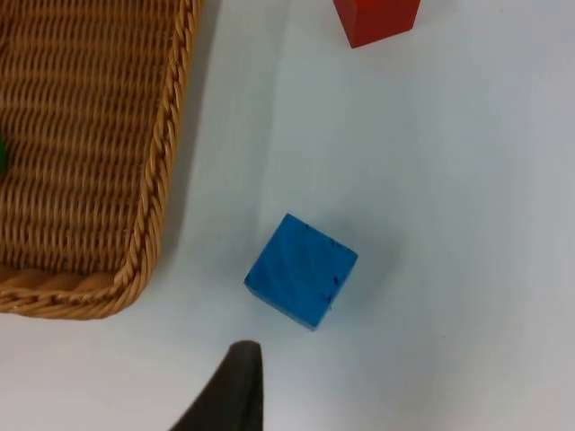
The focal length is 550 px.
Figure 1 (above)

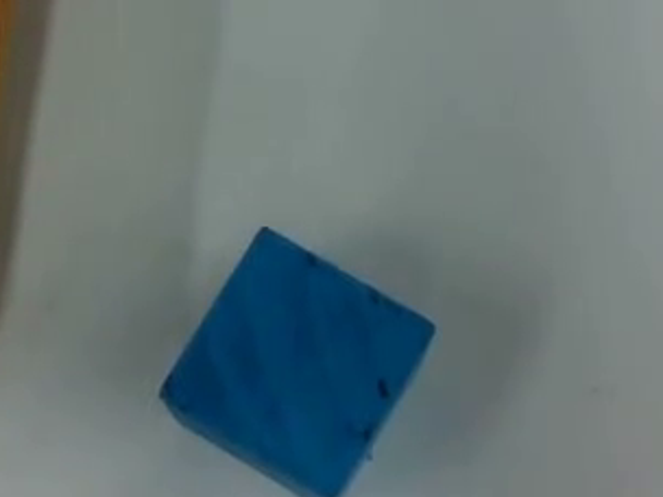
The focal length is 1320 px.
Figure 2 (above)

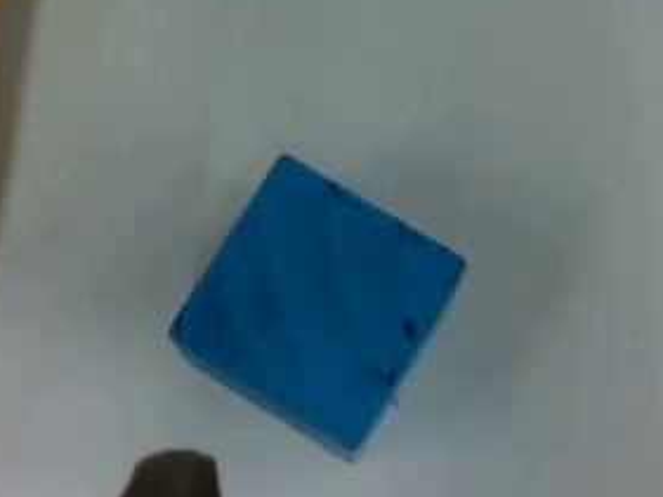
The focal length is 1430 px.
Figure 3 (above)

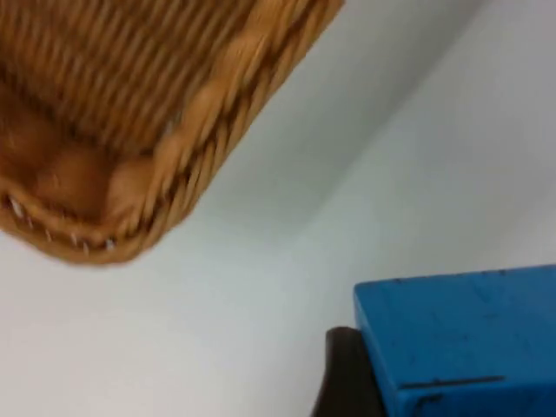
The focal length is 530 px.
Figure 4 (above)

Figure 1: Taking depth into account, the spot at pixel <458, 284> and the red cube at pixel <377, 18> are 18.8 cm apart.
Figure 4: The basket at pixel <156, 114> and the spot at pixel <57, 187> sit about 5.4 cm from each other.
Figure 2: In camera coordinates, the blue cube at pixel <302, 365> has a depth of 31.8 cm.
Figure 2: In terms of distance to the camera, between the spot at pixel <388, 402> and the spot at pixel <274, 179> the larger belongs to the spot at pixel <274, 179>.
